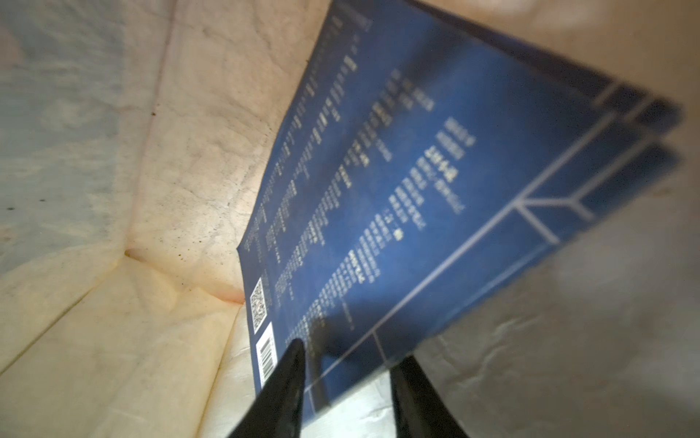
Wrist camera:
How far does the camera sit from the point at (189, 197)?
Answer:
165 mm, roughly.
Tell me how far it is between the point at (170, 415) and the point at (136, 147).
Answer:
About 163 mm.
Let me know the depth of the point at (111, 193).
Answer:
Maybe 147 mm.
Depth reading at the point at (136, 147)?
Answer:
Estimated at 139 mm.
